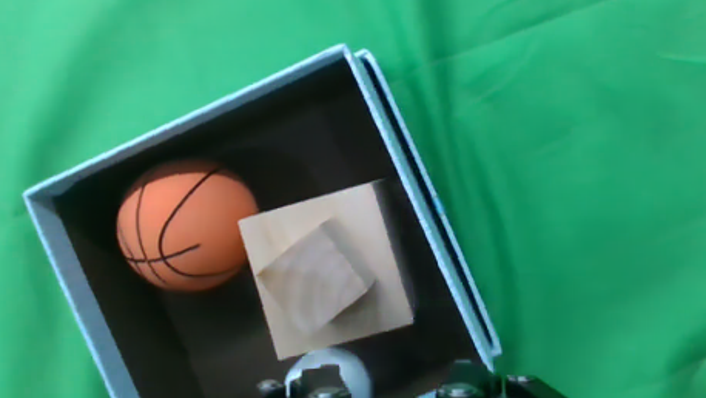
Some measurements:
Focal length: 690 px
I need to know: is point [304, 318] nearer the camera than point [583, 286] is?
Yes.
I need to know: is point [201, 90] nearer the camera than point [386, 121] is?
No.
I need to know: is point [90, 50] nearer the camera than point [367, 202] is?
No.
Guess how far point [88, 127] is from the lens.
36.7 centimeters.
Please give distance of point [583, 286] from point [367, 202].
12.2 centimeters.
